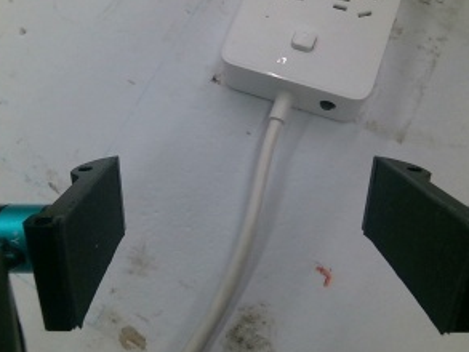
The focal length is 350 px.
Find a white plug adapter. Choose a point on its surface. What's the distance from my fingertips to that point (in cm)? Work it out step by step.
Where the fingertips would meet: at (244, 194), depth ≈ 11.2 cm
White plug adapter: at (308, 36), depth ≈ 19.0 cm
Forward = object depth − fingertip depth = 19.0 − 11.2 = 7.8 cm
Right of the fingertips ≈ 4.3 cm
Down from the fingertips ≈ -8.2 cm
Straight-line distance = √(forward² + right² + down²) = √(7.8² + 4.3² + (-8.2)²) = 12.1 cm
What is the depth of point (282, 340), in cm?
17.6
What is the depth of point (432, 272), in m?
0.080
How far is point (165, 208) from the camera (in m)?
0.204
